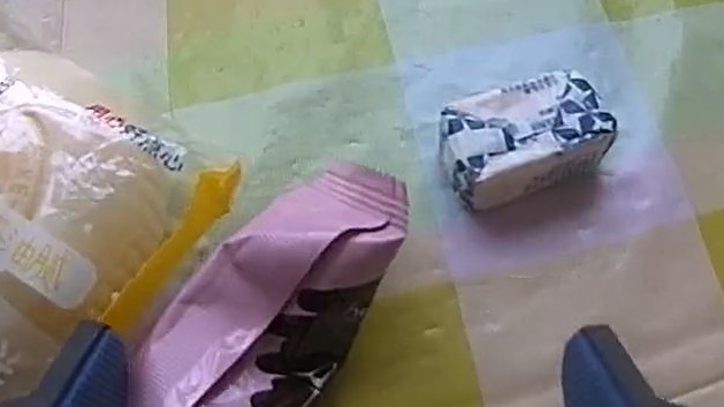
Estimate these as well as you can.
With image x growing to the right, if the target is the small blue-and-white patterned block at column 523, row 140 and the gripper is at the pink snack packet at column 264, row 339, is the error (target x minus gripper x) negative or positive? Positive.
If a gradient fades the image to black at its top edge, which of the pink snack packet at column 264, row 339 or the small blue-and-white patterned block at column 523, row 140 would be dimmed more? The small blue-and-white patterned block.
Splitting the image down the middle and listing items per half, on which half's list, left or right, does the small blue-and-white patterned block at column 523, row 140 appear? Right.
